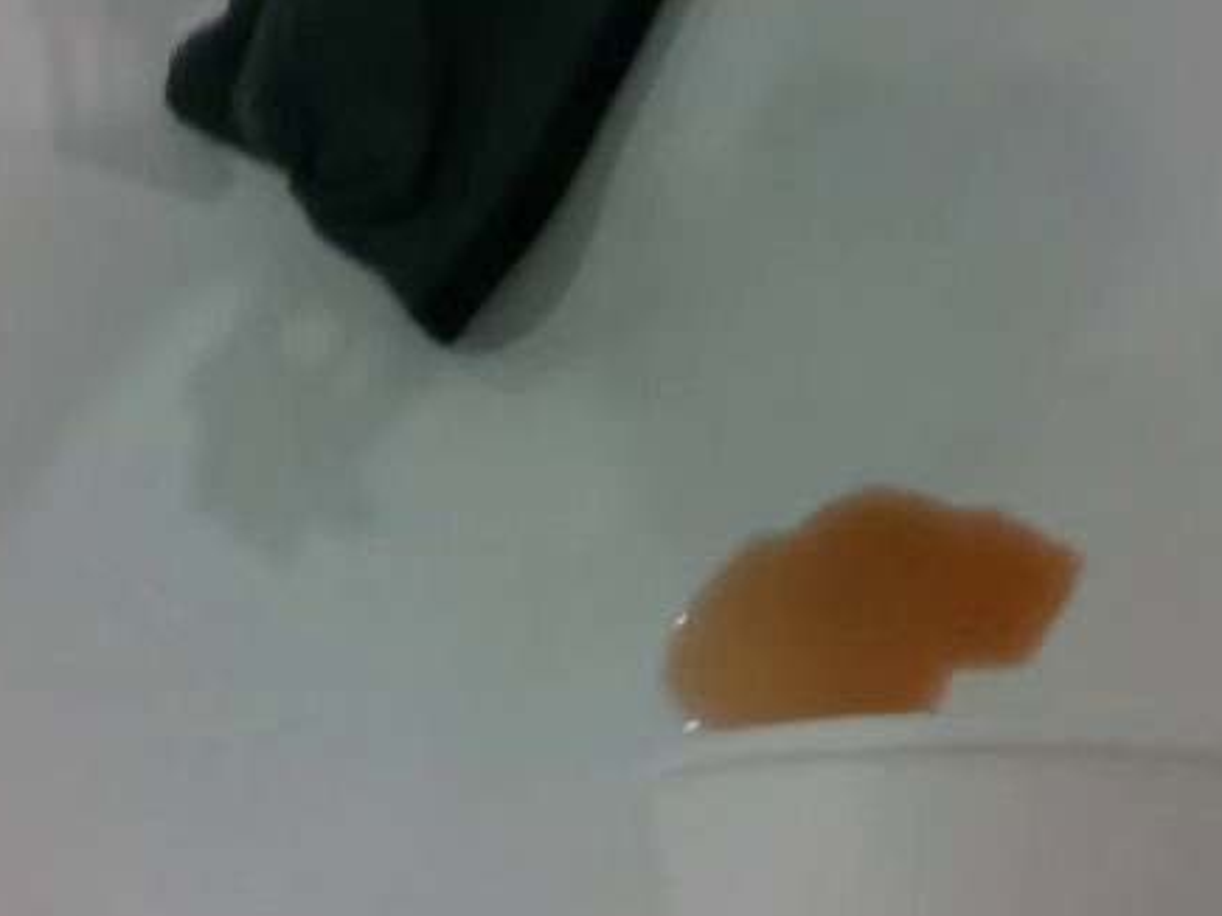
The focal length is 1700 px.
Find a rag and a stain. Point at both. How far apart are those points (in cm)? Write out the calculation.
Rag: pixel (439, 46), depth ≈ 27.9 cm
Stain: pixel (872, 605), depth ≈ 25.1 cm
Difference in the image plane ≈ 11.2 cm
Depth difference = 27.9 − 25.1 = 2.8 cm
Distance = √(difference in the image plane² + depth difference²) = √(11.2² + 2.8²) = 11.5 cm
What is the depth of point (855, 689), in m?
0.246
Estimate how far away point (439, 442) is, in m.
0.278
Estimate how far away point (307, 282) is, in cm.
29.7
